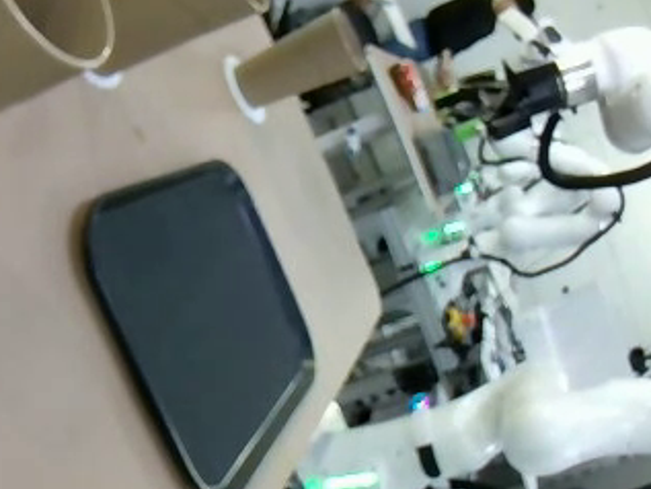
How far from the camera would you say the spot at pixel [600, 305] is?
104.6 inches
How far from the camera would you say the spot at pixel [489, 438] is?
41.0 inches
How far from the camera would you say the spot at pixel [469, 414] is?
42.0 inches
